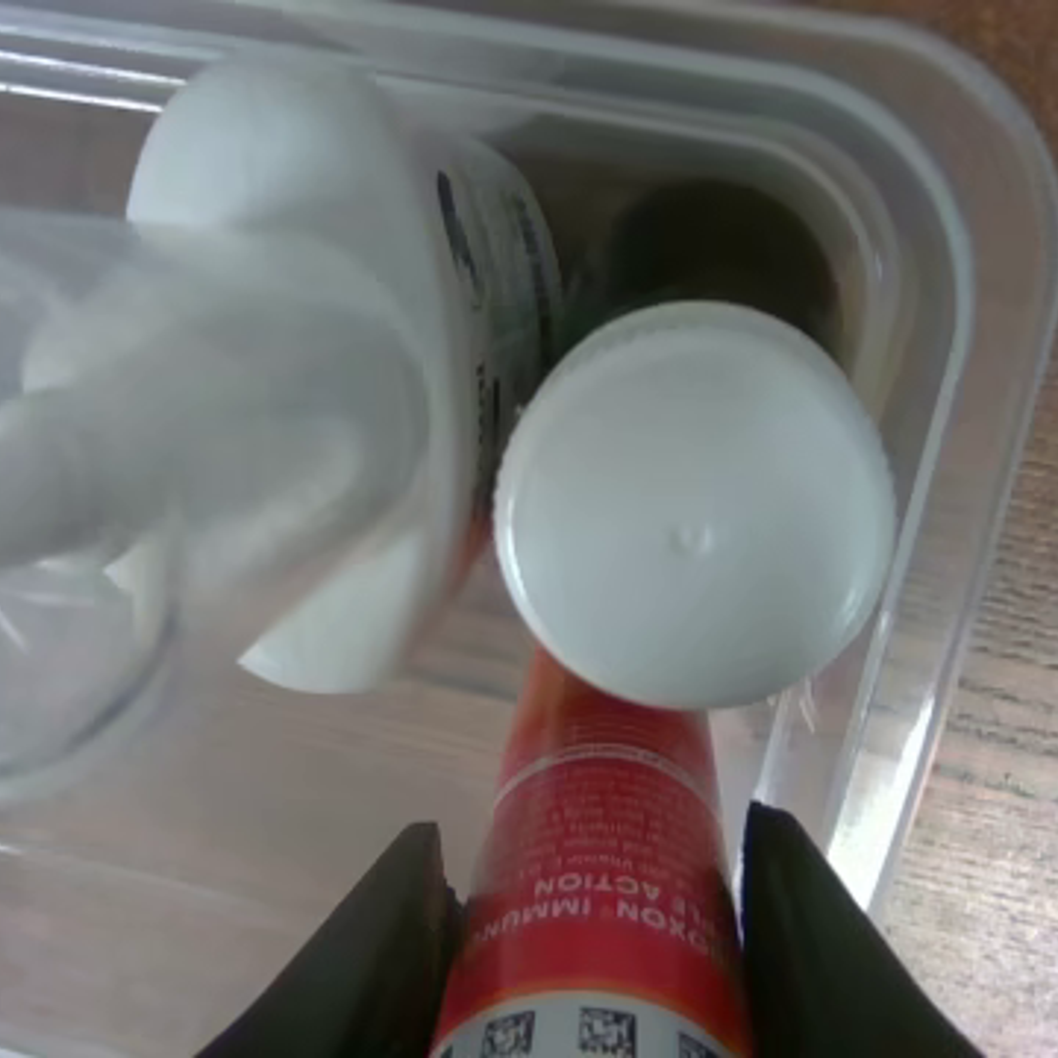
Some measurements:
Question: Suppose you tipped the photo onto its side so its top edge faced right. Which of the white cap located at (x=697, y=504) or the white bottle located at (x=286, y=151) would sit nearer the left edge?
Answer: the white cap

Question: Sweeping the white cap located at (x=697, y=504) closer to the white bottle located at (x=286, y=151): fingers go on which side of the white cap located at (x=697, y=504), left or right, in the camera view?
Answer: right

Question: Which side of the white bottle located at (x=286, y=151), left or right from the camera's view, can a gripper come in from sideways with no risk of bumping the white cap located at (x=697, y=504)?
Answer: left

